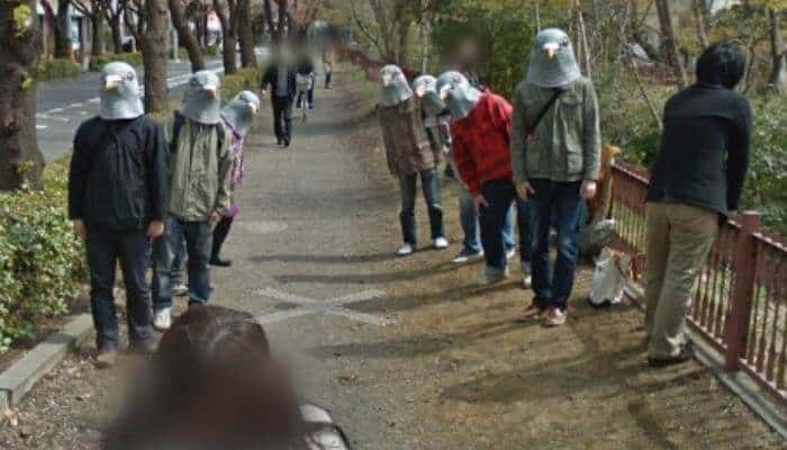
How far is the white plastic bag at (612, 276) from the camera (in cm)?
665.2
